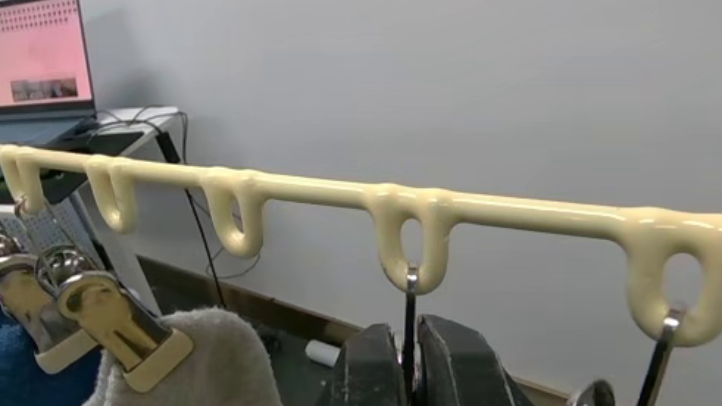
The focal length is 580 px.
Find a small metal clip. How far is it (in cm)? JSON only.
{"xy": [146, 347], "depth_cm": 15.6}
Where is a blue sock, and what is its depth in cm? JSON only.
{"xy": [15, 405], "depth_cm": 17.2}
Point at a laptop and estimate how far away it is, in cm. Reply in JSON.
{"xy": [55, 83], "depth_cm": 112.1}
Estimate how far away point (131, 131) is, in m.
1.011
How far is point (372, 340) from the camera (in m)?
0.089
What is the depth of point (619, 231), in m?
0.092
